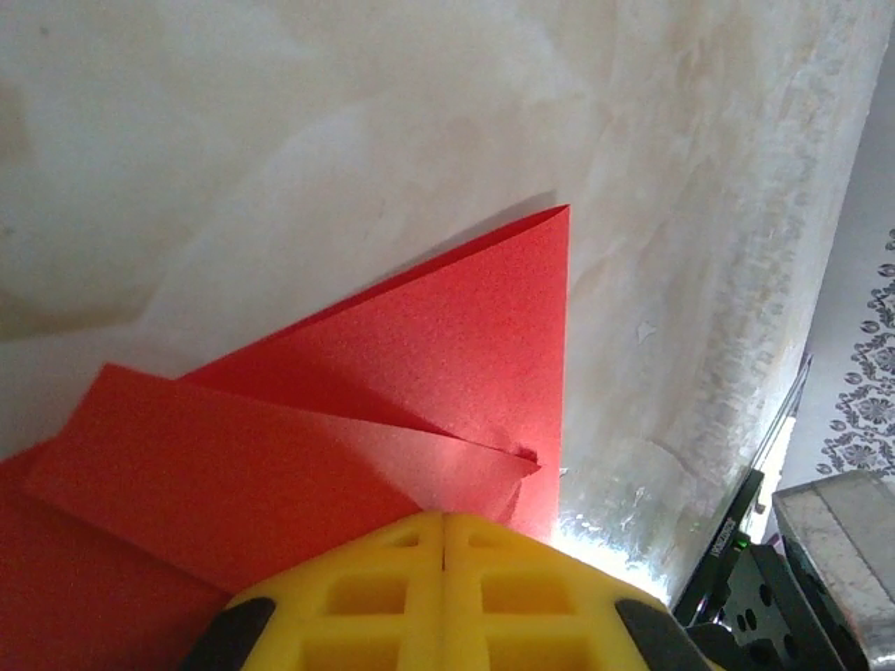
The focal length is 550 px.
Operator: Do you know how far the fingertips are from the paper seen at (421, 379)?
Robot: Roughly 0.031 m
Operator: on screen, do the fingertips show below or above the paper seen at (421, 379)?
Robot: Below
